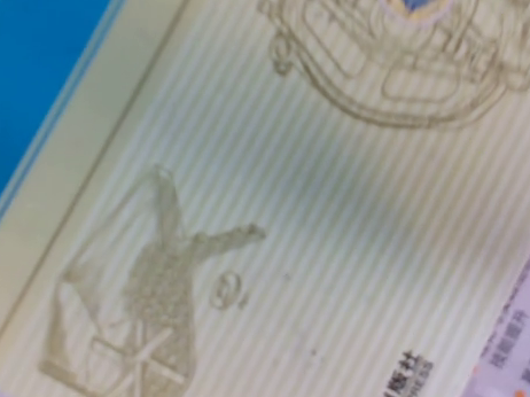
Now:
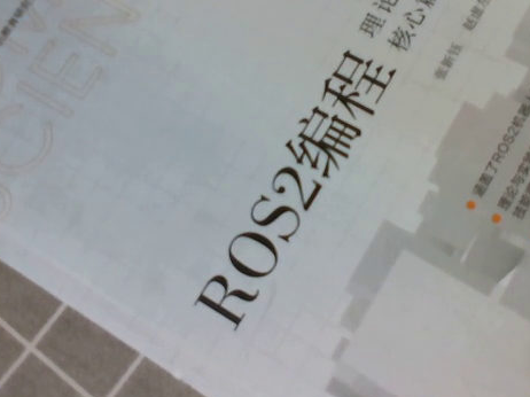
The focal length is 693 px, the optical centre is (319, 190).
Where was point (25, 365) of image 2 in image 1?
out of view
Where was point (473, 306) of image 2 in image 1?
out of view
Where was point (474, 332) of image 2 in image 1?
out of view
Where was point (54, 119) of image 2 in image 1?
out of view
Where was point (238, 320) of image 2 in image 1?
out of view
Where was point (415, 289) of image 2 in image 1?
out of view
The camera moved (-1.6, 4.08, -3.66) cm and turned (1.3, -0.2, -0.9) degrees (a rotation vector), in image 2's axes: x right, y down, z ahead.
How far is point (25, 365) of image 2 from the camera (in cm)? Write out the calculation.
In image 1: out of view, so can't triangulate
Depth by eye ≈ 33.8 cm
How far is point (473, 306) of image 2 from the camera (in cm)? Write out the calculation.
In image 1: out of view, so can't triangulate
Depth by eye ≈ 20.6 cm
